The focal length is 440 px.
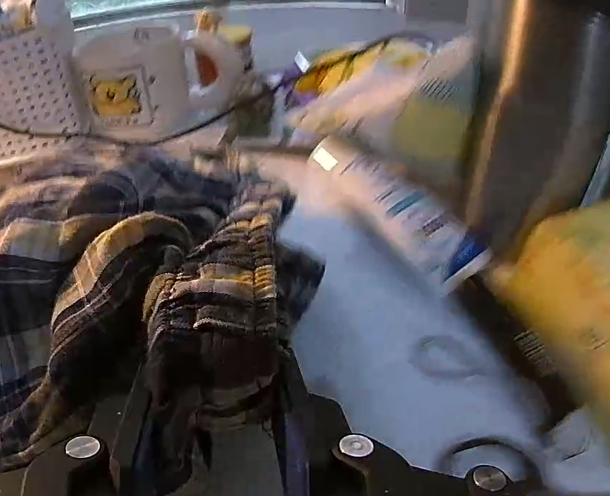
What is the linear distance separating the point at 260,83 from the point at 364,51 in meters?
0.082

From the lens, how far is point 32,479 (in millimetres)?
57

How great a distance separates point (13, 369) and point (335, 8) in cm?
191.8

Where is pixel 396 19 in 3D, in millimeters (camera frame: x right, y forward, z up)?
(449, 1762, 1005)

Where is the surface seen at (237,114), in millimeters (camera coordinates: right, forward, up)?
(-48, 317, 99)

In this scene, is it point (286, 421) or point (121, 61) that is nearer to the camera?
point (286, 421)

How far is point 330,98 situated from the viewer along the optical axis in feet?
0.796

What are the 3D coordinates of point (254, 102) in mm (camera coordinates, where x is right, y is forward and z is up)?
(-34, 305, 105)

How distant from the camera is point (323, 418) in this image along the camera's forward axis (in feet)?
0.286

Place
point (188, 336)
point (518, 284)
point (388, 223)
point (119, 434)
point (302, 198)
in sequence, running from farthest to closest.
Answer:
point (302, 198)
point (388, 223)
point (518, 284)
point (188, 336)
point (119, 434)

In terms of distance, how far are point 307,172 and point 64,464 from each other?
10.38 inches

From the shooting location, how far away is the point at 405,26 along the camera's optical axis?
70.07 inches

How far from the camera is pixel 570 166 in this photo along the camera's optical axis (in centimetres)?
20.1

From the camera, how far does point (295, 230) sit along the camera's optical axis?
0.859 ft

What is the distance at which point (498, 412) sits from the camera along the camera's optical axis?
6.93 inches

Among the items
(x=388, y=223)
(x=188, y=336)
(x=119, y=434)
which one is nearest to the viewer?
(x=119, y=434)

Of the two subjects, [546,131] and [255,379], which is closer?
[255,379]

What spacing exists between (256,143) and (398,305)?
169mm

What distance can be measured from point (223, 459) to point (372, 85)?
19.5cm

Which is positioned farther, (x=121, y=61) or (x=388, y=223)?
(x=121, y=61)

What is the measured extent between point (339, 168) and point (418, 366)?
0.419 feet

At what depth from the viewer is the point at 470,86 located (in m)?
0.205

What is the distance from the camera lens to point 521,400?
0.179 metres
